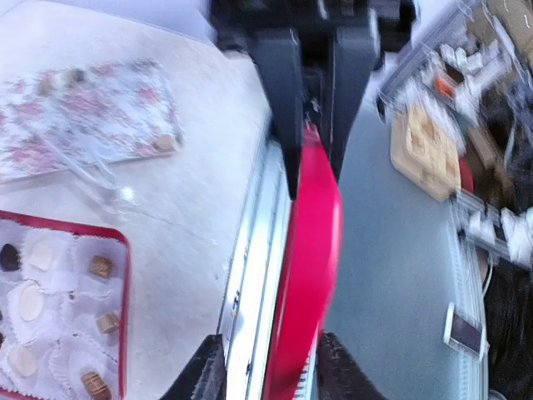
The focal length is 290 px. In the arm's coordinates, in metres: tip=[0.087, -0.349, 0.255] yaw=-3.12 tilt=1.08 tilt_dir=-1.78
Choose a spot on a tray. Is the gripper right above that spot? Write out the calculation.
Tray: pixel (32, 221)
Spot straight below the gripper: (184, 361)
Error right in the picture ≈ -0.205 m
Error up in the picture ≈ 0.122 m
Picture right, in the arm's axes = (cos(yaw), sin(yaw)) = (cos(-3.12), sin(-3.12)) = (-1.000, -0.022)
Picture up, in the arm's axes = (-sin(yaw), cos(yaw)) = (0.022, -1.000)
Move = error right · picture right + error up · picture up = -0.205 · (-1.000, -0.022) + 0.122 · (0.022, -1.000) = (0.208, -0.117) m
New position = tip + move = (0.087, -0.349) + (0.208, -0.117) = (0.295, -0.466) m
Length of the move = √(0.208² + (-0.117)²) = 0.239 m
Lined up (within 0.02 m)? 0.239 ≥ 0.02, so no
